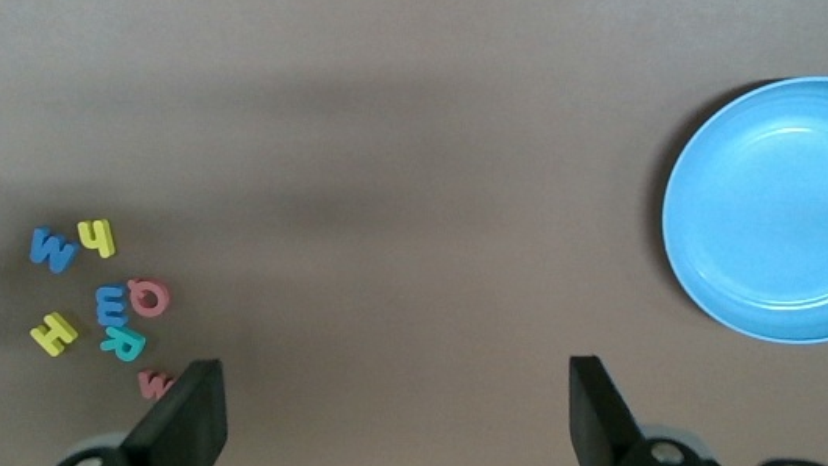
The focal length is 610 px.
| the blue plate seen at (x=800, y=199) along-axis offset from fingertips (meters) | 0.277 |
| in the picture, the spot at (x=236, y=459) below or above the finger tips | below |
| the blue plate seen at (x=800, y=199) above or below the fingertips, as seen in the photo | above |
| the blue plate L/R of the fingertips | right |
